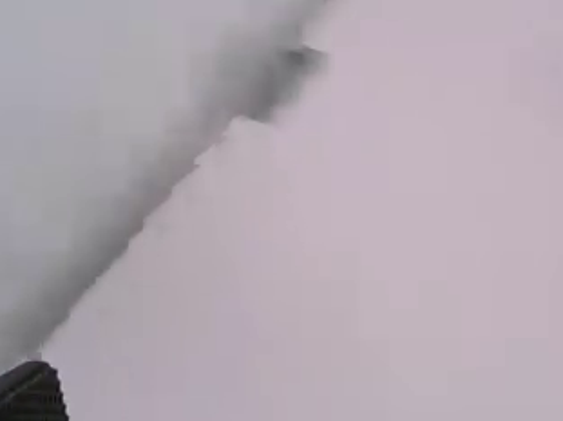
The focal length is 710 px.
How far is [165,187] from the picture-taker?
48.4cm

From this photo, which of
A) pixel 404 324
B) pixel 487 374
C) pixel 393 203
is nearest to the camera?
pixel 487 374

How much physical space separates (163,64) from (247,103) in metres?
0.079

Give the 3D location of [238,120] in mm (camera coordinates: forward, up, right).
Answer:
(485, 61, -28)

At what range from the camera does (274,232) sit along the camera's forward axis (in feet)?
1.381

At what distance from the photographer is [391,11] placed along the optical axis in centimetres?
46.7

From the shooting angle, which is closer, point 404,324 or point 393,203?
point 404,324

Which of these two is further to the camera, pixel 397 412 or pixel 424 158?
pixel 424 158

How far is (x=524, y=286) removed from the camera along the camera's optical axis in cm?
33.0

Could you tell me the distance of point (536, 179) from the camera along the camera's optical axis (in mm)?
354

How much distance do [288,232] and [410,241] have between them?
0.077m

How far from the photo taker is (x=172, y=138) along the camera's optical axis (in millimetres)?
507

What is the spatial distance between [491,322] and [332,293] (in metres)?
0.089

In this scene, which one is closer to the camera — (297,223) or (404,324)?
(404,324)

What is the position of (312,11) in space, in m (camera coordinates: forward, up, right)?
(0.506, 0.144, 0.022)

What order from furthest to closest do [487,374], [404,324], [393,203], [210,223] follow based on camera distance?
1. [210,223]
2. [393,203]
3. [404,324]
4. [487,374]

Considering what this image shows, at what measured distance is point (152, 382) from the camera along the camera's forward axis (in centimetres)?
41.0

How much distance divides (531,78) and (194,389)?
0.825 feet

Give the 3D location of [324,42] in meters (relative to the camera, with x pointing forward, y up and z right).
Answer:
(0.483, 0.116, 0.030)

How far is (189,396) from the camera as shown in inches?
15.48

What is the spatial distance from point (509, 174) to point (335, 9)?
0.652 ft

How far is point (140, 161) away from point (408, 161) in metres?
0.193

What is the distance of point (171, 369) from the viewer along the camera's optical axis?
40.8 cm
